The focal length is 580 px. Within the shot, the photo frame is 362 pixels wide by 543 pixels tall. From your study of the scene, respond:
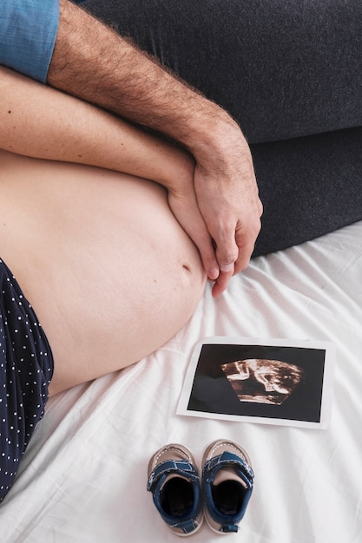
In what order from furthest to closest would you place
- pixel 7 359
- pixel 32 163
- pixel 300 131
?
pixel 300 131 > pixel 32 163 > pixel 7 359

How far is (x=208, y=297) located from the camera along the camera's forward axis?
119 cm

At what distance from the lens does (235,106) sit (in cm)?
118

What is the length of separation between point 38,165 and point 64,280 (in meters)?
0.22

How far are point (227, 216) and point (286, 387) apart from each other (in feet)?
1.06

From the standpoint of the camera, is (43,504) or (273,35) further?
(273,35)

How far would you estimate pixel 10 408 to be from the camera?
2.67 feet

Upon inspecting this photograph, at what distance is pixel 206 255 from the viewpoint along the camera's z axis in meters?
1.10

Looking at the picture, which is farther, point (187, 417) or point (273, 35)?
point (273, 35)

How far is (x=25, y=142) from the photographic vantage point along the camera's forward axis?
36.9 inches

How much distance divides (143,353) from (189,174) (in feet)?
1.11

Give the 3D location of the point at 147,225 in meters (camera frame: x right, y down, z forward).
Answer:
(-0.06, -0.08, 1.01)

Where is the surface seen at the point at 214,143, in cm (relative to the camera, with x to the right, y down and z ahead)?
(6, -23, 104)

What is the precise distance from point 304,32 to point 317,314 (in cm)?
56

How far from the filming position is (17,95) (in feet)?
3.01

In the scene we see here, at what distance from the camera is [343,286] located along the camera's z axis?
3.73 feet

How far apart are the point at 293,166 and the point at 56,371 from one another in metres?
0.70

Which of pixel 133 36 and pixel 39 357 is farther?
pixel 133 36

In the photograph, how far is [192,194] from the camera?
108 cm

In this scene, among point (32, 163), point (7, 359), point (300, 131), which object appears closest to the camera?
point (7, 359)

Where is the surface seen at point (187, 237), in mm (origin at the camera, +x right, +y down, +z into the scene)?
(11, -64, 1083)

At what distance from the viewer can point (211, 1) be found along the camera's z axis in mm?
1136

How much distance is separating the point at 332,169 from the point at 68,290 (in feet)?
2.37
